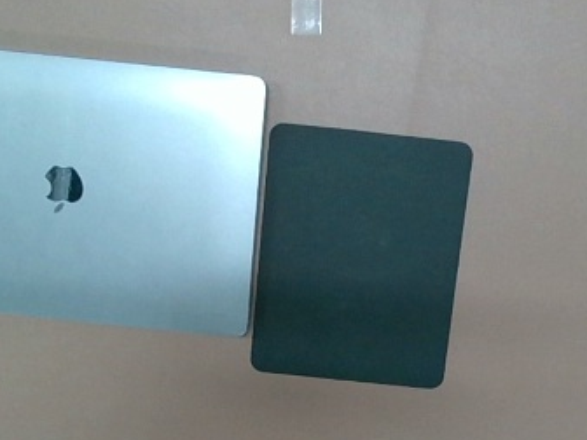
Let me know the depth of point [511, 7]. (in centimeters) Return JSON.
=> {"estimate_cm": 51.7}
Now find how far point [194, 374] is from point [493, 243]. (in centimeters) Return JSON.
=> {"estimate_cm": 27.2}
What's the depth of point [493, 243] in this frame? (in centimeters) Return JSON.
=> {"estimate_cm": 54.0}
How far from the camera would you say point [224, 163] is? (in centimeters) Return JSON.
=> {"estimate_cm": 54.0}
